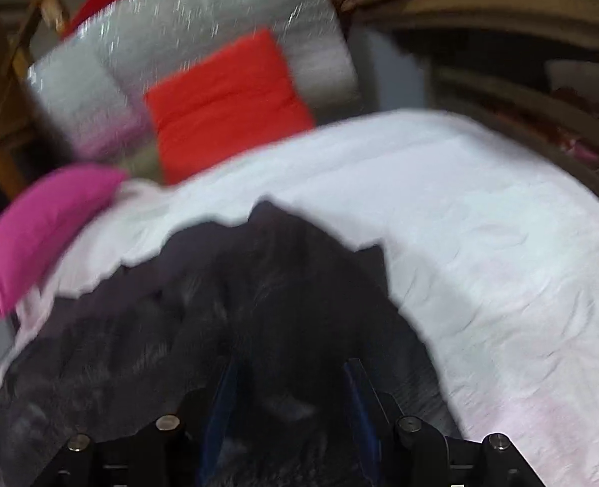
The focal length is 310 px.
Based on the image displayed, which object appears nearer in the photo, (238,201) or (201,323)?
(201,323)

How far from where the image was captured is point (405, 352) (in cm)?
14.1

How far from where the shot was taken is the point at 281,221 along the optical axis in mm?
258

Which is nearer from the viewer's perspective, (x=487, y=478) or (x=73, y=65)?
(x=487, y=478)

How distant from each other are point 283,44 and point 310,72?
0.115 m

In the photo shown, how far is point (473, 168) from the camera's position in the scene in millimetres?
324

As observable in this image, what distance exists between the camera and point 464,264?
22.8cm

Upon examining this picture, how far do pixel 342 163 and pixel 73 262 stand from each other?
54.2 centimetres

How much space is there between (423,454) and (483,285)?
0.186 m

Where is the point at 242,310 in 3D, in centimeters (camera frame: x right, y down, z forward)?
(-3.6, 4.2, 18.8)

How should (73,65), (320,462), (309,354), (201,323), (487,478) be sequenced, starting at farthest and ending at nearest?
1. (73,65)
2. (201,323)
3. (309,354)
4. (320,462)
5. (487,478)

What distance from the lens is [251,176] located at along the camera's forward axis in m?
0.506

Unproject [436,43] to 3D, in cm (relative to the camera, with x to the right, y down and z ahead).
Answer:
(40.5, -60.7, 70.9)

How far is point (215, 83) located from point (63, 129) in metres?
0.562

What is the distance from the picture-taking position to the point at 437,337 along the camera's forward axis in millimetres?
192

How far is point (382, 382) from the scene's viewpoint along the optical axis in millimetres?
132

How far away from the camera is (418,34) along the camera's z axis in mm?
704

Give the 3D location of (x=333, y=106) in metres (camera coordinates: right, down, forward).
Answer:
(0.105, -0.416, 0.865)

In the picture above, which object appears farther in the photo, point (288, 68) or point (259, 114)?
point (288, 68)

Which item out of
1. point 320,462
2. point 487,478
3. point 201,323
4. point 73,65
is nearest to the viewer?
point 487,478

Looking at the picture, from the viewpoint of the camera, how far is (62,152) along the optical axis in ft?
2.637

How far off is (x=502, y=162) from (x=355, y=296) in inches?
11.70

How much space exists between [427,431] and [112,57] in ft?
3.437
